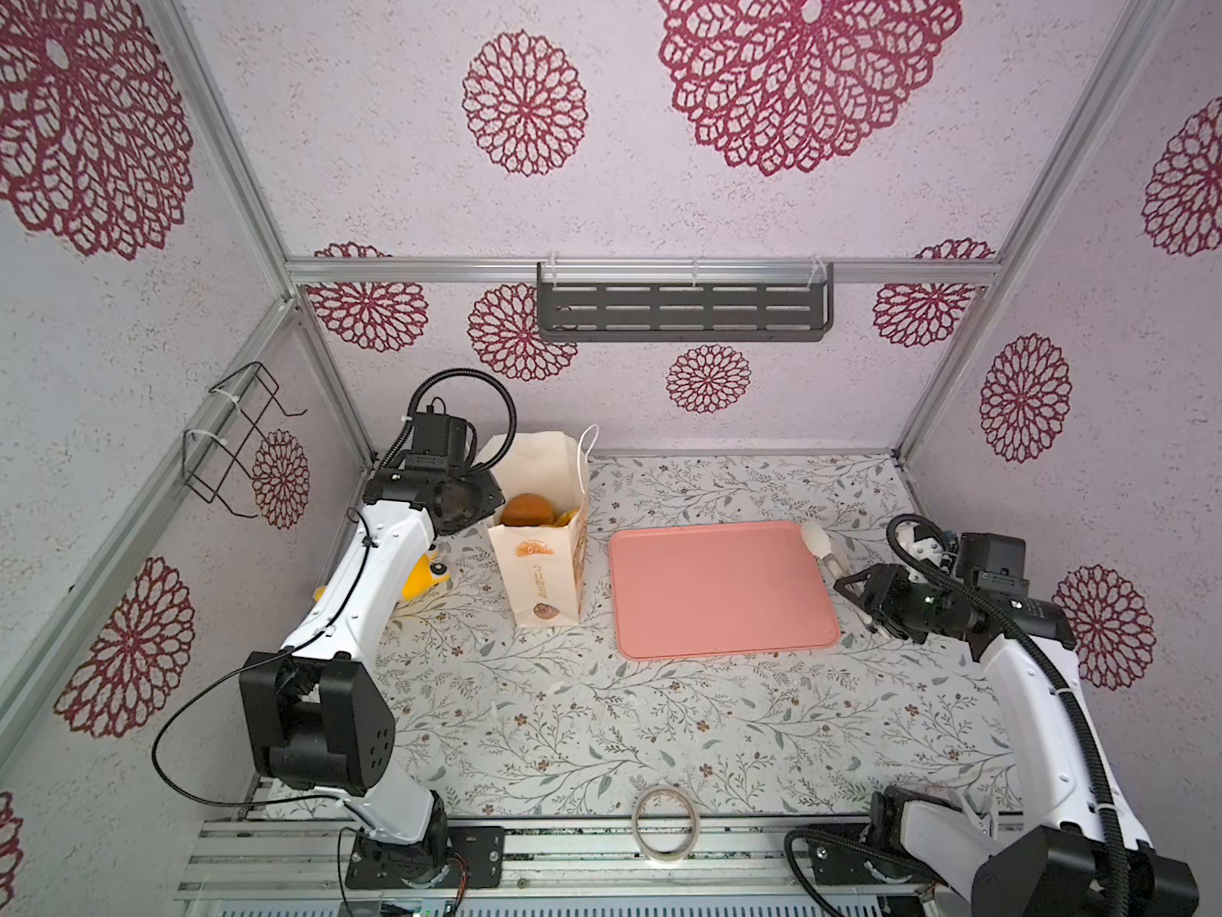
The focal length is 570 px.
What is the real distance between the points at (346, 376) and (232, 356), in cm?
27.8
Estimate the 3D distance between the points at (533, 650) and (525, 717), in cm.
11.4
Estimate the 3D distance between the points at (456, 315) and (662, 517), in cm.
54.2
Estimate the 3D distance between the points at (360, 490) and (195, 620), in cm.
50.8
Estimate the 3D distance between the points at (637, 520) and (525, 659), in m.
0.354
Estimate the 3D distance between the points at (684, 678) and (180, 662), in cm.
71.2
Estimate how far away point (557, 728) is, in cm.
87.0
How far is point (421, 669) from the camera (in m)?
0.935
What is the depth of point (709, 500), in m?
1.168
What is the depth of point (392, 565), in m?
0.532
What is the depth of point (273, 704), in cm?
44.1
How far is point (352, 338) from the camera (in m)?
1.065
